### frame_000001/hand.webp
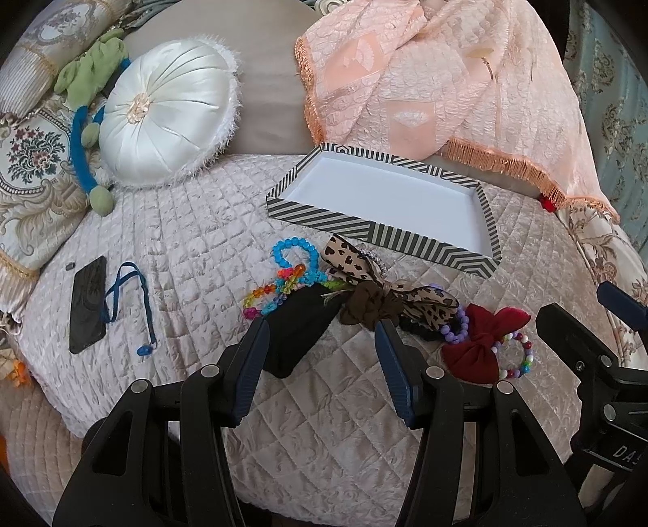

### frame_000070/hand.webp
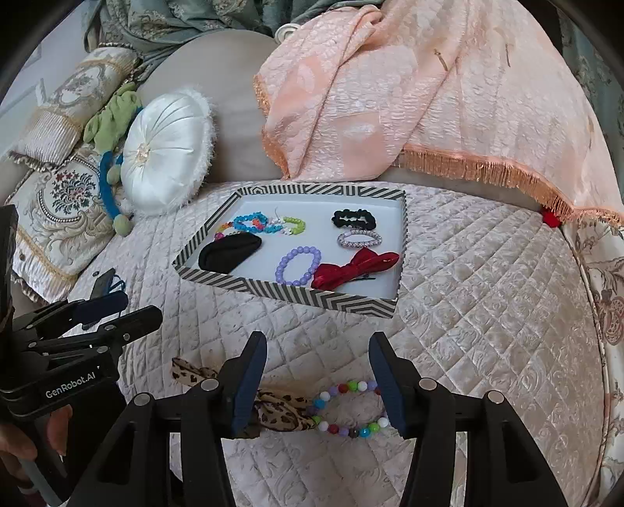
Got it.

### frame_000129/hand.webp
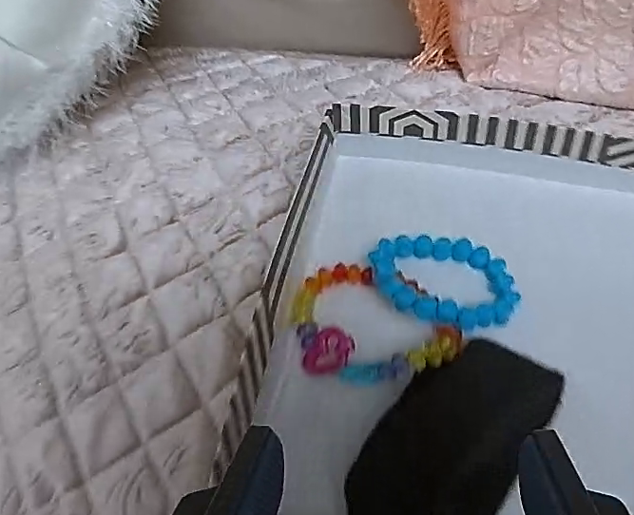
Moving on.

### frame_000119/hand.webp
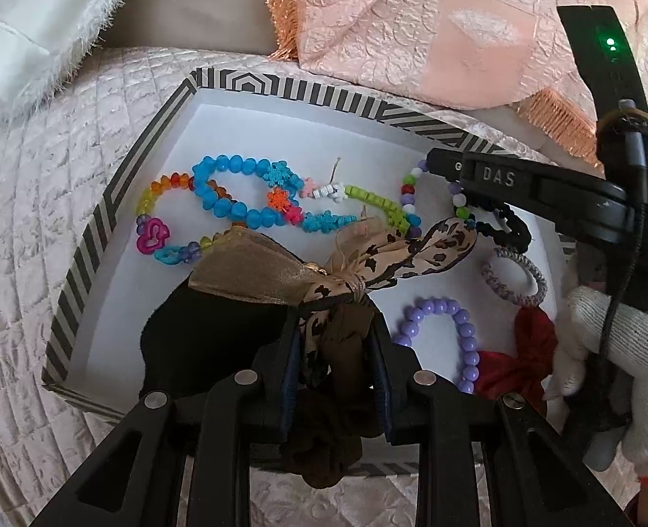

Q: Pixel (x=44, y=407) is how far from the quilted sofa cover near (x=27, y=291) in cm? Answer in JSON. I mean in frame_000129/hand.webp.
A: {"estimate_cm": 7.4}
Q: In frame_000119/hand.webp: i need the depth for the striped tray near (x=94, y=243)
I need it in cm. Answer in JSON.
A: {"estimate_cm": 11.9}
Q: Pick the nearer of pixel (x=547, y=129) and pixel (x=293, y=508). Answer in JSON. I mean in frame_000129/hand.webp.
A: {"estimate": "pixel (x=293, y=508)"}
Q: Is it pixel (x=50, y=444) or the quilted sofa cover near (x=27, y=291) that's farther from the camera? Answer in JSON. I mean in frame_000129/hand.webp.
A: {"estimate": "quilted sofa cover near (x=27, y=291)"}
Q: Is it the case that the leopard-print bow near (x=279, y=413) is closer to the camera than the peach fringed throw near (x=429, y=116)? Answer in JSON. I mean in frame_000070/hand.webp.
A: {"estimate": true}
